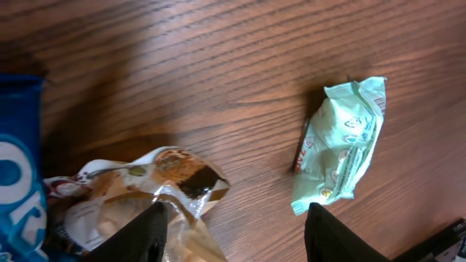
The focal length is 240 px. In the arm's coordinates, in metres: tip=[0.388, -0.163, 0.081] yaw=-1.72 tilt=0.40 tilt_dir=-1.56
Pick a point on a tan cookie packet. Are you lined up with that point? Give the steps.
Tan cookie packet: at (145, 188)
Going straight down, the gripper lands at: (210, 178)
Offset right in the picture ≈ -0.032 m
Offset up in the picture ≈ -0.005 m
Picture right, in the arm's axes = (cos(yaw), sin(yaw)) = (cos(-1.72), sin(-1.72)) = (-0.149, -0.989)
Picture up, in the arm's axes = (-sin(yaw), cos(yaw)) = (0.989, -0.149)
Move = offset right × picture right + offset up × picture up = -0.032 × (-0.149, -0.989) + (-0.005) × (0.989, -0.149) = (0.000, 0.032) m
New position = tip + move = (0.388, -0.163) + (0.000, 0.032) = (0.388, -0.131) m
Length of the move = √(0.000² + 0.032²) = 0.032 m
Lined up (within 0.02 m)? 0.032 ≥ 0.02, so no
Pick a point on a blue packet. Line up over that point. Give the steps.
Blue packet: at (18, 188)
Going straight down, the gripper lands at: (210, 178)
Offset right in the picture ≈ -0.086 m
Offset up in the picture ≈ 0.000 m
Picture right, in the arm's axes = (cos(yaw), sin(yaw)) = (cos(-1.72), sin(-1.72)) = (-0.149, -0.989)
Picture up, in the arm's axes = (-sin(yaw), cos(yaw)) = (0.989, -0.149)
Move = offset right × picture right + offset up × picture up = -0.086 × (-0.149, -0.989) + 0.000 × (0.989, -0.149) = (0.013, 0.085) m
New position = tip + move = (0.388, -0.163) + (0.013, 0.085) = (0.401, -0.078) m
Length of the move = √(0.013² + 0.085²) = 0.086 m
Lined up already (within 0.02 m)? 0.086 ≥ 0.02, so no
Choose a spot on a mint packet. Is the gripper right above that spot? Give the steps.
Mint packet: at (343, 145)
Going straight down, the gripper lands at: (210, 178)
Offset right in the picture ≈ 0.117 m
Offset up in the picture ≈ -0.014 m (as if seen from straight overhead; perspective puts the point's pixel above the landing spot)
Picture right, in the arm's axes = (cos(yaw), sin(yaw)) = (cos(-1.72), sin(-1.72)) = (-0.149, -0.989)
Picture up, in the arm's axes = (-sin(yaw), cos(yaw)) = (0.989, -0.149)
Move = offset right × picture right + offset up × picture up = 0.117 × (-0.149, -0.989) + (-0.014) × (0.989, -0.149) = (-0.031, -0.114) m
New position = tip + move = (0.388, -0.163) + (-0.031, -0.114) = (0.357, -0.277) m
Length of the move = √((-0.031)² + (-0.114)²) = 0.118 m
Lined up (within 0.02 m)? 0.118 ≥ 0.02, so no
